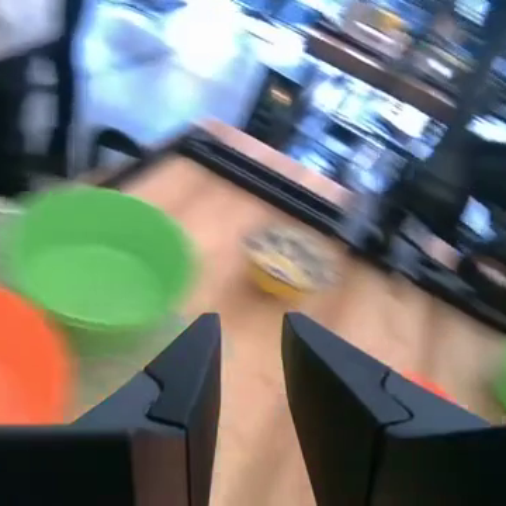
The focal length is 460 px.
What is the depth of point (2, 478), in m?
0.036
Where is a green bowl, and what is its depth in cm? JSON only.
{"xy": [99, 260], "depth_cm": 32.8}
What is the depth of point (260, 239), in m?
0.612
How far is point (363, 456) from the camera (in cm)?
6.3
